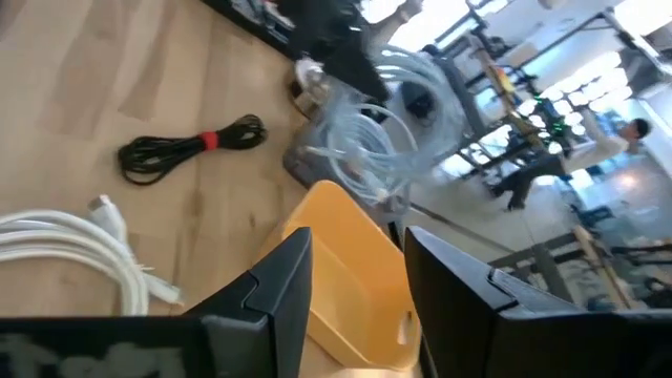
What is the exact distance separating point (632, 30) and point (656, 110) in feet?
3.101

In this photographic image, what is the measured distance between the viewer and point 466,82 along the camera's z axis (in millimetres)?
3656

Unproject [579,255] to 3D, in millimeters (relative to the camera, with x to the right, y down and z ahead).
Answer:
(1999, 557, 2760)

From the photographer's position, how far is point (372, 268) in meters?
0.461

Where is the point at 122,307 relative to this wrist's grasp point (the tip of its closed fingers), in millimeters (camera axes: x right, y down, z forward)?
(-179, 77, 160)

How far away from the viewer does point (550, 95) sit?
12.584ft

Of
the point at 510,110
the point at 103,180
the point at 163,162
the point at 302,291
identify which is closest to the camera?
the point at 302,291

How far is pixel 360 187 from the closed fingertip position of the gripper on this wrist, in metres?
0.384

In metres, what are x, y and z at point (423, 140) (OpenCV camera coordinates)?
(0.114, -0.060, 0.436)

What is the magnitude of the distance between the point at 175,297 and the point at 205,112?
9.32 inches

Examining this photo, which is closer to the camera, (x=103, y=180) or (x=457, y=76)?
(x=103, y=180)

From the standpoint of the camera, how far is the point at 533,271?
2937 mm

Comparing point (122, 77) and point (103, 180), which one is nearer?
point (103, 180)

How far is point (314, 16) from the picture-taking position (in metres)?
0.275

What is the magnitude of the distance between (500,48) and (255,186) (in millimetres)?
4097

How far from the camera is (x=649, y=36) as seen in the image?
3689 mm

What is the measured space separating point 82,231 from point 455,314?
11.22 inches

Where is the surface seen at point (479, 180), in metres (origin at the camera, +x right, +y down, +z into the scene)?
(1.743, -0.089, 4.095)

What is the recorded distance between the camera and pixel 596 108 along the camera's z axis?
12.877ft

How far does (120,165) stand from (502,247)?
3.960 meters

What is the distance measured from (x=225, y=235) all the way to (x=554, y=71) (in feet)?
14.894

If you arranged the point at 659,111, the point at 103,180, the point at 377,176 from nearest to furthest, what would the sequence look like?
1. the point at 103,180
2. the point at 377,176
3. the point at 659,111

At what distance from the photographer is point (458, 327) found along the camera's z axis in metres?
0.078

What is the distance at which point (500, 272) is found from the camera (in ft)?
0.249

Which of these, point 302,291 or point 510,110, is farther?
point 510,110

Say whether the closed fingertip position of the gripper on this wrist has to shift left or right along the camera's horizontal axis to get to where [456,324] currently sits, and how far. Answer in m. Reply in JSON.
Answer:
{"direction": "right", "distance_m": 0.018}

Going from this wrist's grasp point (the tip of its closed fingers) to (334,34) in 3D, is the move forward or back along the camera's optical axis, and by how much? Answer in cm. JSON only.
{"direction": "forward", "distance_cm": 21.0}
